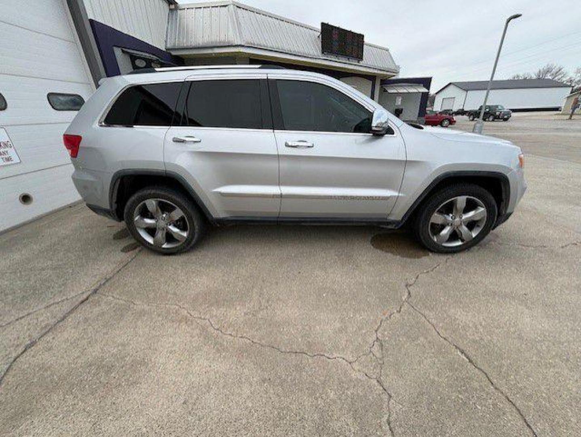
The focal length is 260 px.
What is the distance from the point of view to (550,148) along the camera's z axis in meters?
10.5

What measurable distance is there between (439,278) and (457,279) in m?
0.17

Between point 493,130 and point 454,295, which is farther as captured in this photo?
point 493,130

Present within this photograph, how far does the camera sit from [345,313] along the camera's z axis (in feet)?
7.07

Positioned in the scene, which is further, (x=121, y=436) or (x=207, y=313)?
(x=207, y=313)

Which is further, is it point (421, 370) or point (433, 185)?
point (433, 185)

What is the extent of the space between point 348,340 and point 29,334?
2460 mm

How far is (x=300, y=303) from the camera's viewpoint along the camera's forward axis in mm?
2277

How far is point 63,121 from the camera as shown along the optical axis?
4.51m

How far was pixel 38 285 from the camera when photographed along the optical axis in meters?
2.55

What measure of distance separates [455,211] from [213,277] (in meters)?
2.64

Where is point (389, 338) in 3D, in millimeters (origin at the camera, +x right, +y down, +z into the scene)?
(742, 894, 1920)

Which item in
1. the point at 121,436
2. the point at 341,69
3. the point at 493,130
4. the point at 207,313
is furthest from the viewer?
the point at 493,130

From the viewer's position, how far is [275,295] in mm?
2369

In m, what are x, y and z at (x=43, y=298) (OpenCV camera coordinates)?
(-2.28, 0.74, 2.38)

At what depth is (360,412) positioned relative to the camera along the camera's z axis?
4.78 feet

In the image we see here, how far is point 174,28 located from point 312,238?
28.2 feet

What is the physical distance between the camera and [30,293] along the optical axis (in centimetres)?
245

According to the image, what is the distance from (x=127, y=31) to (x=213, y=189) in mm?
5655

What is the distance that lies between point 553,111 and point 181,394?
2937 inches

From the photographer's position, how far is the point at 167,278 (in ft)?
8.54

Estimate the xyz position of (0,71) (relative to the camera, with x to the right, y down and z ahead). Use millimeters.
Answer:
(-4070, -2069, 3613)

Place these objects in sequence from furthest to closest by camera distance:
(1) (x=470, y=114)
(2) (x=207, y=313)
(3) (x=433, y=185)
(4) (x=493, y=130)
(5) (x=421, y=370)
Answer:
(1) (x=470, y=114) → (4) (x=493, y=130) → (3) (x=433, y=185) → (2) (x=207, y=313) → (5) (x=421, y=370)
